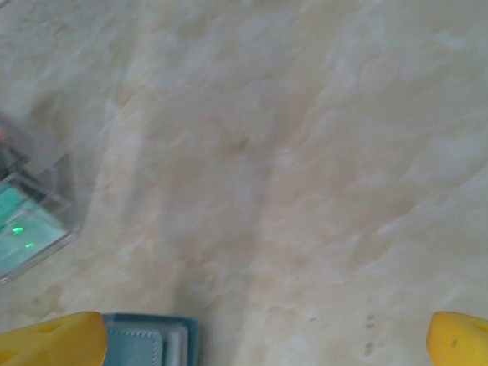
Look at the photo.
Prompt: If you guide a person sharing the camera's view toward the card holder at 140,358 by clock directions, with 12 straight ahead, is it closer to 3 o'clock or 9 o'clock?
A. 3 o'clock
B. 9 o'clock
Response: B.

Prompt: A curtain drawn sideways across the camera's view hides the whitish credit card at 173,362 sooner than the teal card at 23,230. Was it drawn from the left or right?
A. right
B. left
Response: A.

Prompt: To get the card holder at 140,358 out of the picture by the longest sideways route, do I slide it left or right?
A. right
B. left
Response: A.

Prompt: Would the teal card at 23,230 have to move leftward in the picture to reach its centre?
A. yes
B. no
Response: B.

